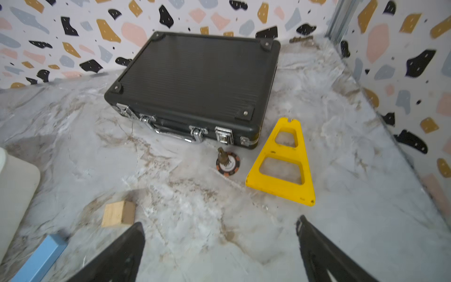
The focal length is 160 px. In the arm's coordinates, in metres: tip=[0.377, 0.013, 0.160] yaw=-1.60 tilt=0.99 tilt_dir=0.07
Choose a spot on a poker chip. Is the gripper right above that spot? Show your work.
Poker chip: at (227, 169)
Where the gripper would land: (239, 234)
Gap right in the image ≈ -0.014 m
Gap up in the image ≈ 0.087 m
Image right, in the arm's axes = (cos(yaw), sin(yaw)) = (cos(-1.60), sin(-1.60)) = (-0.029, -1.000)
Image up, in the arm's axes = (-sin(yaw), cos(yaw)) = (1.000, -0.029)
Move = gap right * image right + gap up * image up = -0.014 * (-0.029, -1.000) + 0.087 * (1.000, -0.029) = (0.087, 0.011) m
New position = tip + move = (0.377, 0.013) + (0.087, 0.011) = (0.464, 0.024) m
Distance to move = sqrt(0.087^2 + 0.011^2) = 0.088 m
Lined up (within 0.02 m)? 0.088 >= 0.02, so no
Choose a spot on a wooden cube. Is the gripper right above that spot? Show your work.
Wooden cube: at (119, 212)
Where the gripper would land: (239, 234)
Gap right in the image ≈ -0.167 m
Gap up in the image ≈ 0.024 m
Image right, in the arm's axes = (cos(yaw), sin(yaw)) = (cos(-1.60), sin(-1.60)) = (-0.029, -1.000)
Image up, in the arm's axes = (-sin(yaw), cos(yaw)) = (1.000, -0.029)
Move = gap right * image right + gap up * image up = -0.167 * (-0.029, -1.000) + 0.024 * (1.000, -0.029) = (0.029, 0.166) m
New position = tip + move = (0.377, 0.013) + (0.029, 0.166) = (0.406, 0.179) m
Distance to move = sqrt(0.029^2 + 0.166^2) = 0.169 m
Lined up (within 0.02 m)? 0.169 >= 0.02, so no
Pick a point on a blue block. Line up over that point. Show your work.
Blue block: at (41, 260)
Where the gripper would land: (239, 234)
Gap right in the image ≈ -0.284 m
Gap up in the image ≈ -0.034 m
Image right, in the arm's axes = (cos(yaw), sin(yaw)) = (cos(-1.60), sin(-1.60)) = (-0.029, -1.000)
Image up, in the arm's axes = (-sin(yaw), cos(yaw)) = (1.000, -0.029)
Move = gap right * image right + gap up * image up = -0.284 * (-0.029, -1.000) + (-0.034) * (1.000, -0.029) = (-0.026, 0.285) m
New position = tip + move = (0.377, 0.013) + (-0.026, 0.285) = (0.351, 0.298) m
Distance to move = sqrt((-0.026)^2 + 0.285^2) = 0.286 m
Lined up before moving (within 0.02 m)? 0.286 >= 0.02, so no
